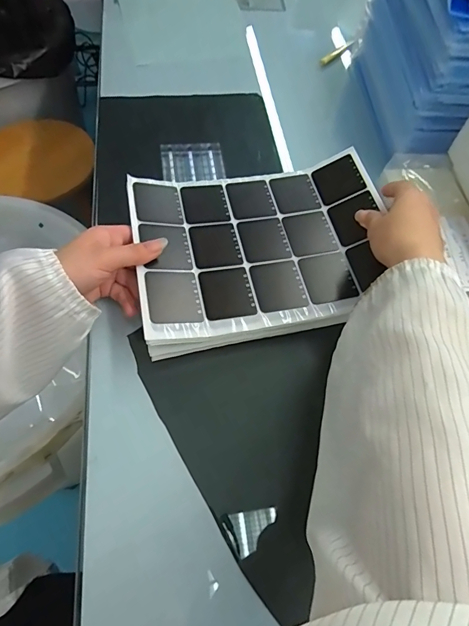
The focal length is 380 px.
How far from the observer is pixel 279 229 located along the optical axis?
41.9 centimetres

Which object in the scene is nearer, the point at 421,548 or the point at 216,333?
the point at 421,548

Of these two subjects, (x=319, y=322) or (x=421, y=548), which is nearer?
(x=421, y=548)

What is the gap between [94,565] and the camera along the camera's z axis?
325mm

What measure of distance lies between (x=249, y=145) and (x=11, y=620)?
715 millimetres

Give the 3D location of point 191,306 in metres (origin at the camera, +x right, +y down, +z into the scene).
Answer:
(-0.041, -0.007, 0.362)

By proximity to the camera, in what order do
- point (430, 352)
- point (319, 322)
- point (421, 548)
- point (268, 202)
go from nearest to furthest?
1. point (421, 548)
2. point (430, 352)
3. point (319, 322)
4. point (268, 202)

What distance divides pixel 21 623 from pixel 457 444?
50.4 cm

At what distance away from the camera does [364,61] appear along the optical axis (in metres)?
0.625

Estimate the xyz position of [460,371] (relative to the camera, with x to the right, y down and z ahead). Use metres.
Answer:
(0.125, 0.032, 0.211)

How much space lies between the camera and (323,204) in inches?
17.17

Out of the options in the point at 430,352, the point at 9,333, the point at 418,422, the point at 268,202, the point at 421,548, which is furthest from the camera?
the point at 268,202

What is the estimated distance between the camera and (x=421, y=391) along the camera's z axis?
207 mm

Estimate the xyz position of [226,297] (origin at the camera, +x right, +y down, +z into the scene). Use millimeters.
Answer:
(-7, -15, 373)

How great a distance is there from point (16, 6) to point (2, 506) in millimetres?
1291

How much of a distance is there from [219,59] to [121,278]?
1.037 meters

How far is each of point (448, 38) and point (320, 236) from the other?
0.706 feet

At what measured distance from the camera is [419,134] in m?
0.453

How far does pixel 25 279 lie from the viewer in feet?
1.023

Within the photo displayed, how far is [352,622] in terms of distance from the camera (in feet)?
0.470

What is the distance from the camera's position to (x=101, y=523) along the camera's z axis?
1.106ft

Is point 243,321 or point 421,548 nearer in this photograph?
point 421,548

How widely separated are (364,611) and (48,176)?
3.456 ft
